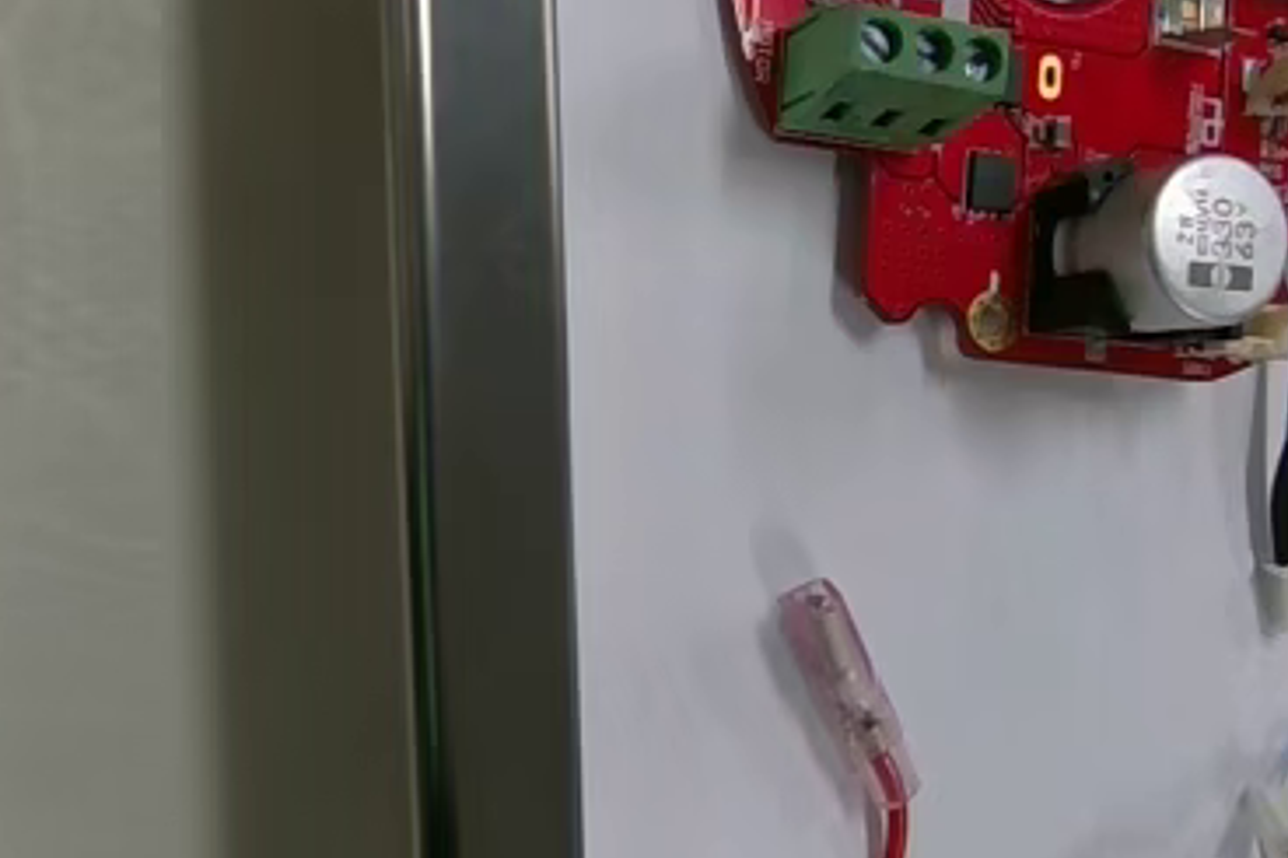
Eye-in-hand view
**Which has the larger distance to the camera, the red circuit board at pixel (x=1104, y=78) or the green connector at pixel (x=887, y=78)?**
the red circuit board

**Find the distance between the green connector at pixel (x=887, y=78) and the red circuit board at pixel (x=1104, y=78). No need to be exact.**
4 cm

